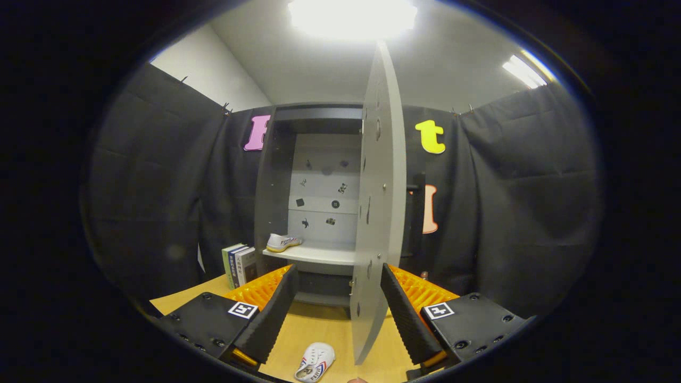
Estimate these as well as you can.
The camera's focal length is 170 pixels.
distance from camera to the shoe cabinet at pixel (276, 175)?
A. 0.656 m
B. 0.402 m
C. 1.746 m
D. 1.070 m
A.
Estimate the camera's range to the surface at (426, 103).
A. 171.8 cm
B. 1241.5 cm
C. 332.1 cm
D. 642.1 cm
A.
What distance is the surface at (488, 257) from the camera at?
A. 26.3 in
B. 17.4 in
A.
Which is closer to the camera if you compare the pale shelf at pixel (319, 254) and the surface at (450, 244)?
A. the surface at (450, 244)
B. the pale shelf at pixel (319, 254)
B.
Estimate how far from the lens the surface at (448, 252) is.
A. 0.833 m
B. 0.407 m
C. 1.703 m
A.
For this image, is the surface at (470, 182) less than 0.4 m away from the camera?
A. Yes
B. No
B.
